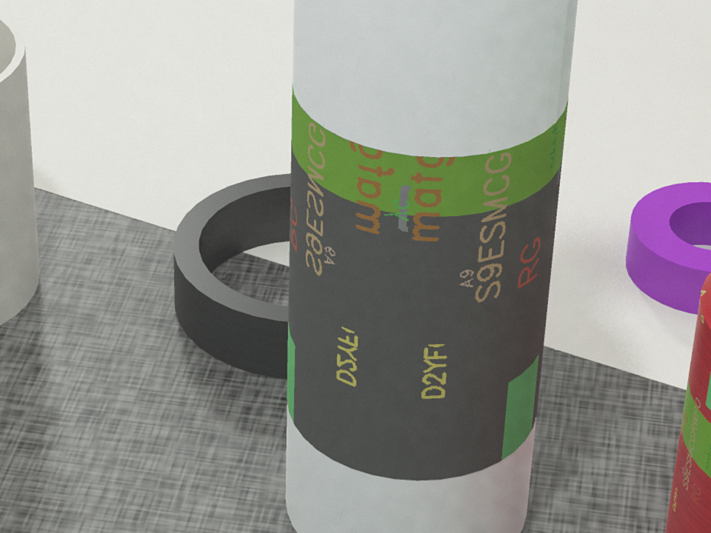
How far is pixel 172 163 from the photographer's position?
84.0 centimetres

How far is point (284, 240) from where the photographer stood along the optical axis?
0.797 meters

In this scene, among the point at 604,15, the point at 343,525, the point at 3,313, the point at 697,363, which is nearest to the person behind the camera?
the point at 697,363

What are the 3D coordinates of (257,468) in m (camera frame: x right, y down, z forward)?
(-0.031, 0.065, 0.690)

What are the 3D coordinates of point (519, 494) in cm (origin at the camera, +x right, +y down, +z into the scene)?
(5.0, 6.9, 65.4)

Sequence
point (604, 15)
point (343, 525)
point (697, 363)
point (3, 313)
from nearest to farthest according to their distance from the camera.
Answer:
point (697, 363)
point (343, 525)
point (3, 313)
point (604, 15)

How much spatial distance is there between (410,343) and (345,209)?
0.044 meters

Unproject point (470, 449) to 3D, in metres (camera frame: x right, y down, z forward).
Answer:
(0.033, 0.053, 0.624)

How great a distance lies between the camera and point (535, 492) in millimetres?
685

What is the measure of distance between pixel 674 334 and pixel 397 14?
25.2 centimetres

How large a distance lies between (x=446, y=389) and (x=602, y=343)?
15.6 cm

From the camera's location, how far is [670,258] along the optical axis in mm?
762

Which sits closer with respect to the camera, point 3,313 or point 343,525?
point 343,525

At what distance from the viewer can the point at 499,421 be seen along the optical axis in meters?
0.624

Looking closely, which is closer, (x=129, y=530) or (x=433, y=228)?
(x=433, y=228)

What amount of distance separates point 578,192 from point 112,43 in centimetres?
21.9

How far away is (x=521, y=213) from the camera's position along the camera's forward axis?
1.917 feet

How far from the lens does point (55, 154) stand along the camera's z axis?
843 mm

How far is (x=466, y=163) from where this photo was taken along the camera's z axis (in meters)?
0.566

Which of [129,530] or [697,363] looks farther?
[129,530]

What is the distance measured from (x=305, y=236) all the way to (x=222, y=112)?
0.280 meters

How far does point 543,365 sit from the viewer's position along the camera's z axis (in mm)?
740

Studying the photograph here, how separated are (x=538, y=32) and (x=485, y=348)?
98 millimetres
